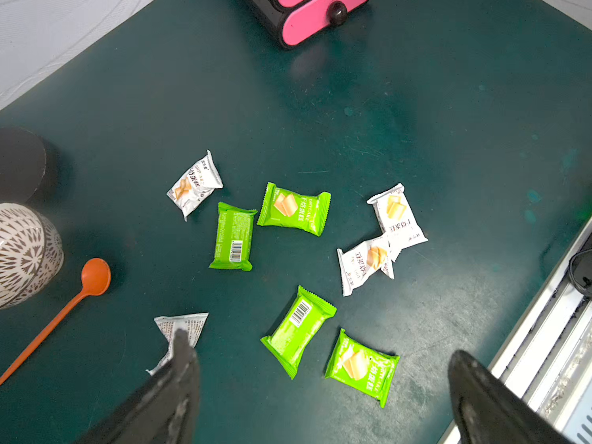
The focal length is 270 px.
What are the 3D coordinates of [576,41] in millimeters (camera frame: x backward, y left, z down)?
(-370, -450, -271)

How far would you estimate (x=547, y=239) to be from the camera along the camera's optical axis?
313mm

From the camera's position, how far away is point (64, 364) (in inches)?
13.83

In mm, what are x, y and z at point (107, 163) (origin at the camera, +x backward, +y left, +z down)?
(-408, 263, -79)

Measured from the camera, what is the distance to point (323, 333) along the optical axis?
32.3 cm

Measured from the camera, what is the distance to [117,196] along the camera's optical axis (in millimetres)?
394

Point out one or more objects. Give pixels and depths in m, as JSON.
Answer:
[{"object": "orange spoon", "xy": [51, 326], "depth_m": 0.356}]

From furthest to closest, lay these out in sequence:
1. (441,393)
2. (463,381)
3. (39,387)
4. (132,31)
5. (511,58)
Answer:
(132,31) > (511,58) > (39,387) > (441,393) > (463,381)

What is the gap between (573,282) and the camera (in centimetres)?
29.1

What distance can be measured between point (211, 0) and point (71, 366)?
1.752ft

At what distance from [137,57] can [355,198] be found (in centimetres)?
40.4

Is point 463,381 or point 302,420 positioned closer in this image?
point 463,381

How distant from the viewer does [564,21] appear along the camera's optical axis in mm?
381

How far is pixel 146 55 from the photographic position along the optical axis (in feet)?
1.458

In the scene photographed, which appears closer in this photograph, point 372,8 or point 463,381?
point 463,381

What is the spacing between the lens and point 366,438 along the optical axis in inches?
11.59

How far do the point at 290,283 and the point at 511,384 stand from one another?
280mm

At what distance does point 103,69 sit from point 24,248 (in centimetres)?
28.2
